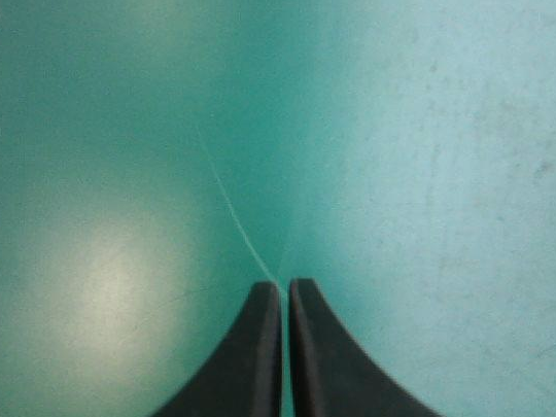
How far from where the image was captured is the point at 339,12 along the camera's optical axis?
0.277 meters

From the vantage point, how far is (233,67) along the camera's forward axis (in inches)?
10.86

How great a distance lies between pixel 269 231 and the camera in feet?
0.882

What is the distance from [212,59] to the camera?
277mm

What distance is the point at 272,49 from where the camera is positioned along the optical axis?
276 millimetres

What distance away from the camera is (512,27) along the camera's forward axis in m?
0.274

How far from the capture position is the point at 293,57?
0.275 m

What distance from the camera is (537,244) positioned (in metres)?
0.265

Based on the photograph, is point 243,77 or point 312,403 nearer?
point 312,403

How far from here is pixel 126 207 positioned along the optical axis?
0.273 metres

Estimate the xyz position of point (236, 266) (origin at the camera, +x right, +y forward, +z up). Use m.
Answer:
(-0.022, 0.268, -0.030)

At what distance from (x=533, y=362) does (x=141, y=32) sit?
26.8cm

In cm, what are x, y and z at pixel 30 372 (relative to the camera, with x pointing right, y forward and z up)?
(-12.7, 26.8, -8.4)

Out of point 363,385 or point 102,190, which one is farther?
point 102,190

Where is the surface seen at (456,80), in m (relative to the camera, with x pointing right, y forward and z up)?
(0.096, 0.272, 0.069)

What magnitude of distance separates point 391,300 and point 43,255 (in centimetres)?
18.3

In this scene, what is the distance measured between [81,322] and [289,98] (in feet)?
0.528

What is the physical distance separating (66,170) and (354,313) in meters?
0.171

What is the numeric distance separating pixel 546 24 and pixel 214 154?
0.632ft

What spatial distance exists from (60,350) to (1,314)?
3.7 cm

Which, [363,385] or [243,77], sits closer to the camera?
[363,385]
